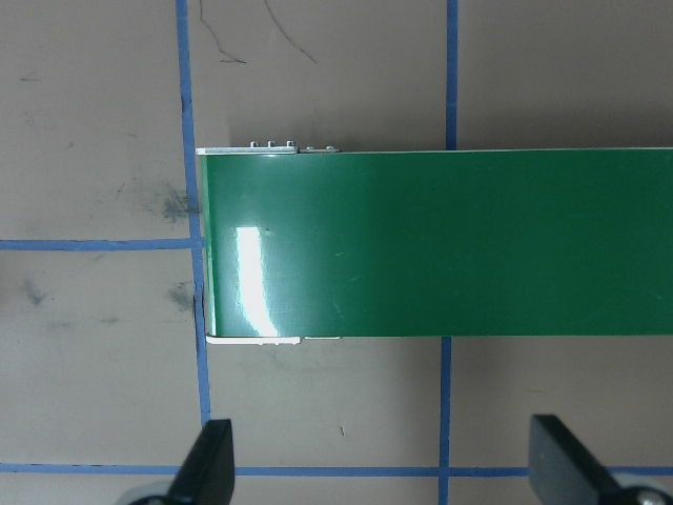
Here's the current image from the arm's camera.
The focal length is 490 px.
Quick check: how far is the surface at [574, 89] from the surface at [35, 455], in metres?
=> From the surface at [574, 89] to the surface at [35, 455] it is 0.645 m.
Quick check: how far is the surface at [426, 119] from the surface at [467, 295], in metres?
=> From the surface at [426, 119] to the surface at [467, 295] it is 0.165 m.
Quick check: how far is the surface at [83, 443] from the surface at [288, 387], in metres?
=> From the surface at [83, 443] to the surface at [288, 387] it is 0.225 m.
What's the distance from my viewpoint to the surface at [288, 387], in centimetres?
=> The range from the camera to the surface at [288, 387] is 48.7 cm.
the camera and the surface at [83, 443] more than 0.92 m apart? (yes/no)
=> No.
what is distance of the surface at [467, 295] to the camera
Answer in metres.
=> The surface at [467, 295] appears at a camera distance of 0.396 m.
